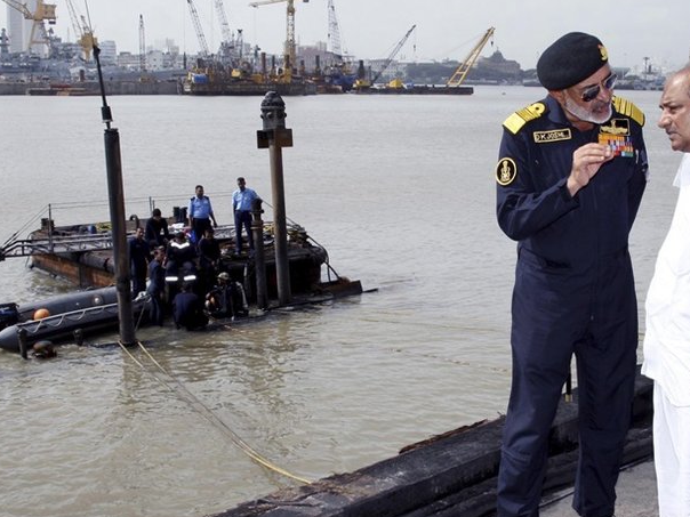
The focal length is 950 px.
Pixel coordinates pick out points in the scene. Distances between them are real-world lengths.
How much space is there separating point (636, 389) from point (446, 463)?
1395 mm

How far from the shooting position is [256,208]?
16.9 m

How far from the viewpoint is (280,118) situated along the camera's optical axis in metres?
17.8

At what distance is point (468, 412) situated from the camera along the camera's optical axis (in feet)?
38.4

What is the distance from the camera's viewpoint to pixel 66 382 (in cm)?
1392

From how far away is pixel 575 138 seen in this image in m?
3.55

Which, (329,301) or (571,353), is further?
(329,301)

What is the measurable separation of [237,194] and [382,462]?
1606cm

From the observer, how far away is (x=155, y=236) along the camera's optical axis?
18.5m

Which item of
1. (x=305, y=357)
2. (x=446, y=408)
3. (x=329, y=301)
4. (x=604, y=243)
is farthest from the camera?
(x=329, y=301)

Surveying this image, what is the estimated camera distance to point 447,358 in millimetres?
14307

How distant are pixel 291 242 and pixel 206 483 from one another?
10370 mm

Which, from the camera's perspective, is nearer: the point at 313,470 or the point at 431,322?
the point at 313,470

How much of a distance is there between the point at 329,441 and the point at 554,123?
7.97 metres

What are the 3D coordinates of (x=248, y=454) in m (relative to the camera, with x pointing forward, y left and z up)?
(10.63, 1.07, -2.18)

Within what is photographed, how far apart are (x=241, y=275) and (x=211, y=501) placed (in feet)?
30.6

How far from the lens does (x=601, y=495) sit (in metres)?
3.59

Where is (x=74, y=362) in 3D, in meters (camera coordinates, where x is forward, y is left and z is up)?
(15.02, 4.17, -1.61)

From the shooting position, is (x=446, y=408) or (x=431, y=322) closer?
(x=446, y=408)

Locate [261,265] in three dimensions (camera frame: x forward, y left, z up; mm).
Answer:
(17655, 1536, -127)

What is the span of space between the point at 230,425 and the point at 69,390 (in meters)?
2.99

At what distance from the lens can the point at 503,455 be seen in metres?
3.57

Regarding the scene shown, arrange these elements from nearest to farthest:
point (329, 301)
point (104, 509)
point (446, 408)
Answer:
point (104, 509) < point (446, 408) < point (329, 301)
